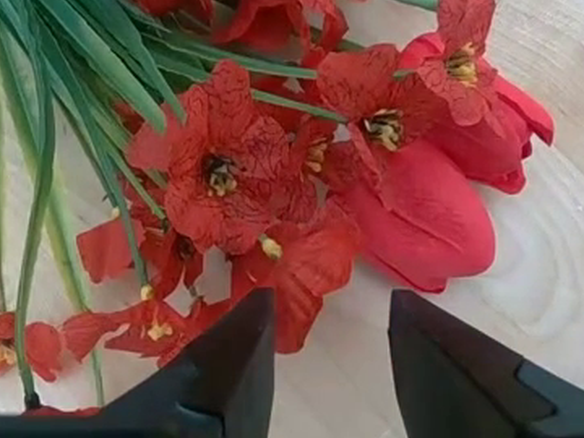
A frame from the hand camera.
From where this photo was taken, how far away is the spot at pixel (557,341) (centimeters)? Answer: 15.1
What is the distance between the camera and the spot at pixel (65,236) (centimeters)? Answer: 16.2
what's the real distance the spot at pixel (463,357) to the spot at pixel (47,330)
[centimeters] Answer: 12.5
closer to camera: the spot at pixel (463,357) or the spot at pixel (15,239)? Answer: spot at pixel (463,357)
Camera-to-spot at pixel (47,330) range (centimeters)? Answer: 15.3
